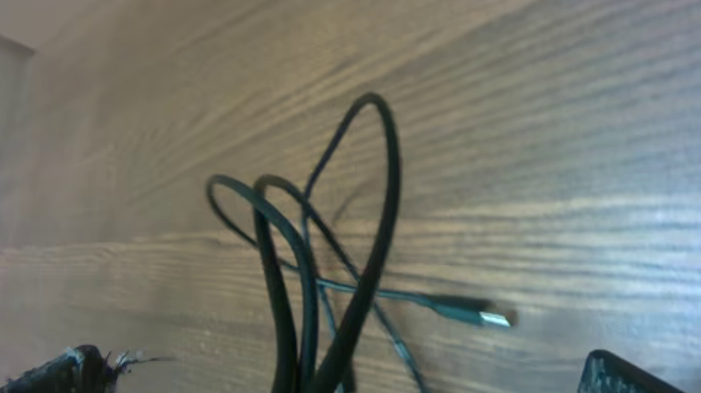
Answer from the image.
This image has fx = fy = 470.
The spot at column 351, row 109 is how far from the camera? Roughly is fine. -> 33 centimetres.
Guess how far the spot at column 80, row 122 is from the lens. Roughly is fine. -> 66 centimetres.
The spot at column 112, row 186 and the spot at column 349, row 213: which one is nearer to the camera? -> The spot at column 349, row 213.
Guess how far the spot at column 559, row 308 is from the lens. Roughly is fine. -> 22 centimetres.
Could you check which is nearer to the camera, the spot at column 539, row 77 or the spot at column 2, row 80? -> The spot at column 539, row 77.
dist the spot at column 80, row 122 to the spot at column 351, row 109? Roughly is fine. -> 50 centimetres.
